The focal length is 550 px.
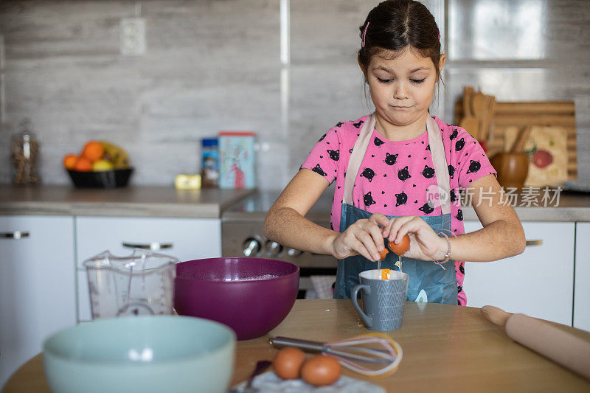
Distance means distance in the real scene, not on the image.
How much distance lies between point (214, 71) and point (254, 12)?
0.99 feet

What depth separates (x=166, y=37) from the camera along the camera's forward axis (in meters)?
2.40

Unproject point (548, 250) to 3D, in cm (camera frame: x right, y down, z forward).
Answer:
(82, 17, 179)

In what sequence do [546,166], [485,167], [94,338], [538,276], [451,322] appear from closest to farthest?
[94,338] < [451,322] < [485,167] < [538,276] < [546,166]

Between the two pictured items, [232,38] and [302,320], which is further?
[232,38]

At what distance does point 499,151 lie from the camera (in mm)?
2215

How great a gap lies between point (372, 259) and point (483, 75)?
1580 mm

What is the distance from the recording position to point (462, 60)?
2268 millimetres

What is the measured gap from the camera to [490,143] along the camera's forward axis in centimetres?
222

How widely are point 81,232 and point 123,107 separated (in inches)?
30.9

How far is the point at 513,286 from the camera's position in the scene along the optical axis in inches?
71.7

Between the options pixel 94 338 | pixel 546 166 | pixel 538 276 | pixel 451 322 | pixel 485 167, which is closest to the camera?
pixel 94 338

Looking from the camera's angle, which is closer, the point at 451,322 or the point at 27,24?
the point at 451,322

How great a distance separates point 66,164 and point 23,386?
1.79 metres

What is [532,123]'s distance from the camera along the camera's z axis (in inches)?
88.4

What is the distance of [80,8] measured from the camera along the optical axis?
8.02 feet

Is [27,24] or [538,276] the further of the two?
[27,24]

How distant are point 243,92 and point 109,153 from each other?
0.63 metres

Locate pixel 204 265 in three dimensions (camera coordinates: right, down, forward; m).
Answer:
(-0.16, 0.12, 0.97)

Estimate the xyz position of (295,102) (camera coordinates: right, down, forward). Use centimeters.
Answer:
(0, -40, 236)

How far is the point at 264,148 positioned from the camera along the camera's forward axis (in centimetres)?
240

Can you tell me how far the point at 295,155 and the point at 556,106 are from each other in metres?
1.08

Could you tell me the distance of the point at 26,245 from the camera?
190 cm
